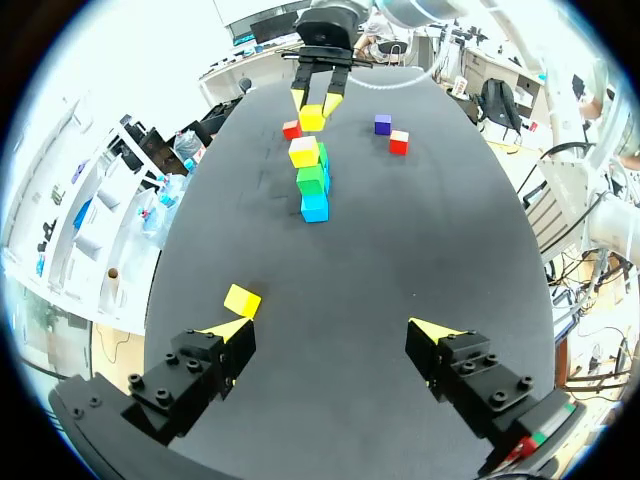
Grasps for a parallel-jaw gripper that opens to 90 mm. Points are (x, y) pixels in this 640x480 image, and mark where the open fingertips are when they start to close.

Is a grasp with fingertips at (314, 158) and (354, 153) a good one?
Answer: No

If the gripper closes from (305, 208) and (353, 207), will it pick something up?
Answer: No

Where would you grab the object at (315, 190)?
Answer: [[287, 172], [329, 167]]

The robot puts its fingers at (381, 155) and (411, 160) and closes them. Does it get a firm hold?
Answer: No

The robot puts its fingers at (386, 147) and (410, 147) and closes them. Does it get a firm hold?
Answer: Yes

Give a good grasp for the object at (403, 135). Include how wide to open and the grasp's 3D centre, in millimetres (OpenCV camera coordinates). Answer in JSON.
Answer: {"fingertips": [[384, 144], [412, 149]], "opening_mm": 51, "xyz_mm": [121, -173, 328]}

